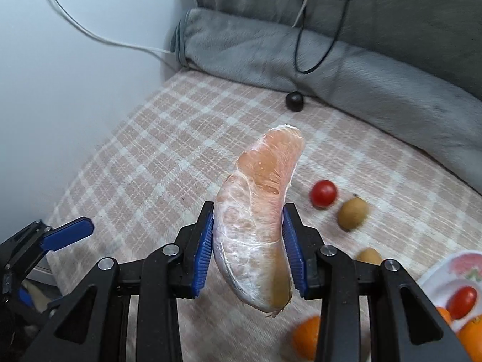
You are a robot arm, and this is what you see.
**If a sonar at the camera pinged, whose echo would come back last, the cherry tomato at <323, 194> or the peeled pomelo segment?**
the cherry tomato

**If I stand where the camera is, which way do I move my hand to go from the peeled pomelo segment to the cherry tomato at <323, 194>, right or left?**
right

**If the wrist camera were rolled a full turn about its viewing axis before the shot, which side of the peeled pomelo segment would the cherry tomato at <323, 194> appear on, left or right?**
right

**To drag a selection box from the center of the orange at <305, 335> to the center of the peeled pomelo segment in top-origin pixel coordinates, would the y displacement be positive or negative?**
negative

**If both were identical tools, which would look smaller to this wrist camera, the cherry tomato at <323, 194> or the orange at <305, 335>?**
the cherry tomato

